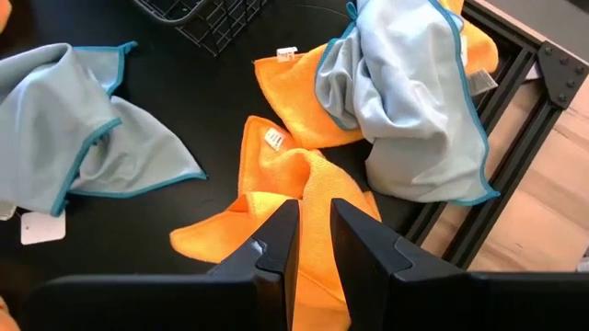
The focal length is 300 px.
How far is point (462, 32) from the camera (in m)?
0.326
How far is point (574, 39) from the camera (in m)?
0.363
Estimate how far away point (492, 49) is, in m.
0.335
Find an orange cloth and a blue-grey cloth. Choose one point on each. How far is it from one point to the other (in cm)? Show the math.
Orange cloth: pixel (304, 184), depth ≈ 30.2 cm
Blue-grey cloth: pixel (404, 83), depth ≈ 26.6 cm
Difference in the image plane ≈ 12.8 cm
Depth difference = 30.2 - 26.6 = 3.6 cm
Total distance = √(difference in the image plane² + depth difference²) = √(12.8² + 3.6²) = 13.3 cm
